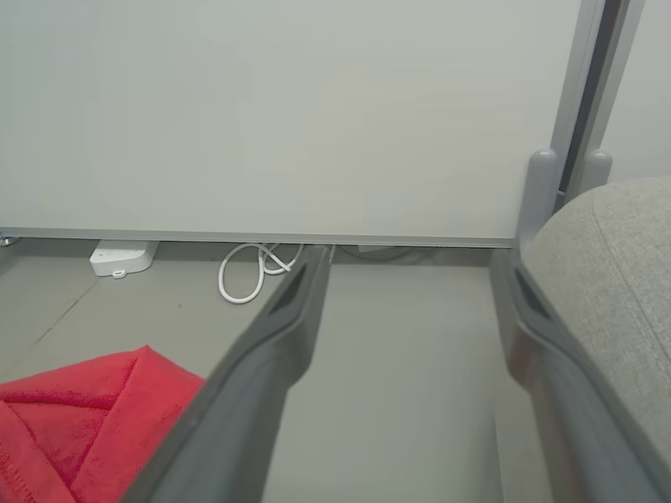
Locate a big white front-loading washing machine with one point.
Not in frame
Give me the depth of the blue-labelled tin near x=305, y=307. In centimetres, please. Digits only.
Not visible
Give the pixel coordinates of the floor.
x=398, y=410
